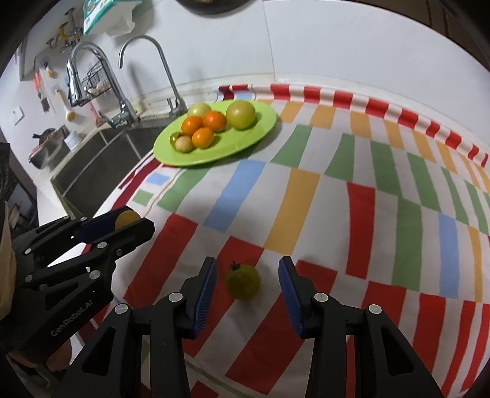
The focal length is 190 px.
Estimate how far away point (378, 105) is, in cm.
26.4
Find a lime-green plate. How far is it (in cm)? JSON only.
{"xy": [230, 141], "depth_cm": 27.7}
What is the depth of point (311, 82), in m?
0.319
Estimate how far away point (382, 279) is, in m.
0.128
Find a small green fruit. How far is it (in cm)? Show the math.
Pixel: (242, 281)
Opposite edges: (225, 278), (260, 286)
Size in pixels = √((260 − 225)² + (286 − 278)²) = 36 px
Actual size ≈ 2.7 cm
Depth = focal length × actual size / size in pixels = 190 × 2.7 / 36 = 14.2 cm
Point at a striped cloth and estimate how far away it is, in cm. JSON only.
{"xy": [376, 210], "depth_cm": 16.9}
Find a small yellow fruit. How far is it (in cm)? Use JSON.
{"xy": [126, 217], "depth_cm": 12.9}
